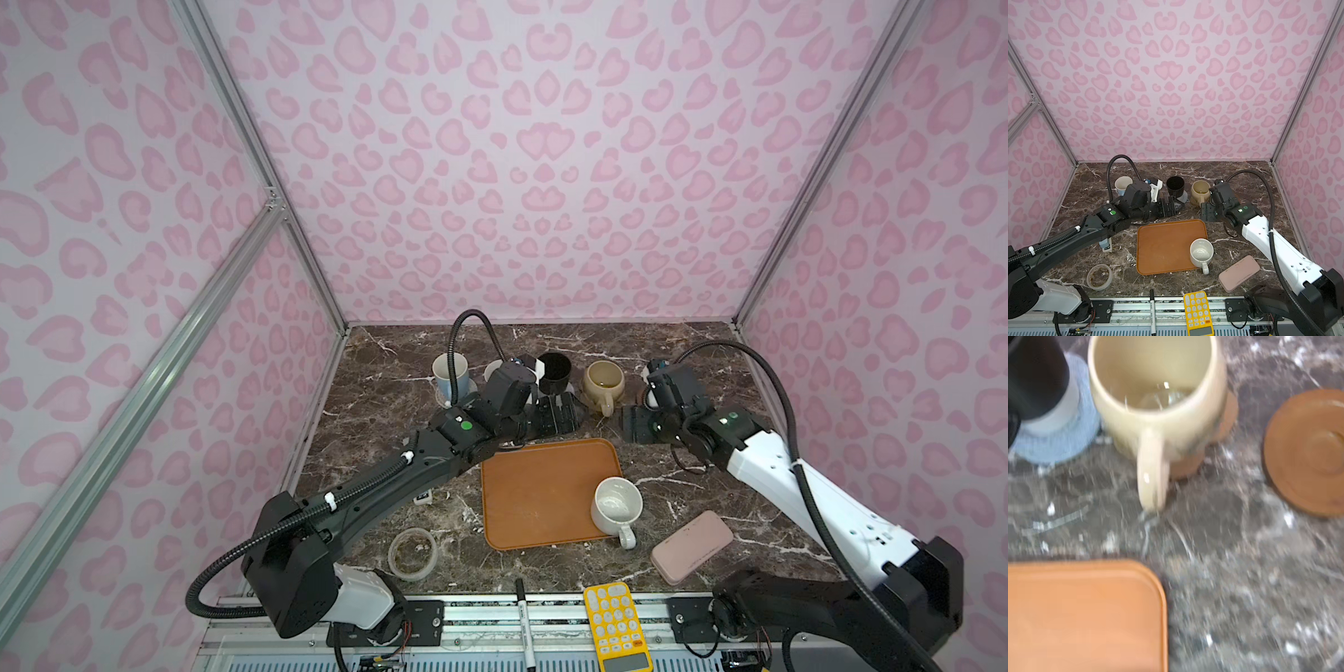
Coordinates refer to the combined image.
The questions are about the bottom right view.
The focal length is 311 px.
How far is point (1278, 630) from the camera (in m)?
0.256
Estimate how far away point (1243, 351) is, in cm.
30.2
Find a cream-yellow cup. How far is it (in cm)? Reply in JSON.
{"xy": [1159, 375], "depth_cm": 26.5}
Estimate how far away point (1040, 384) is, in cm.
23.8
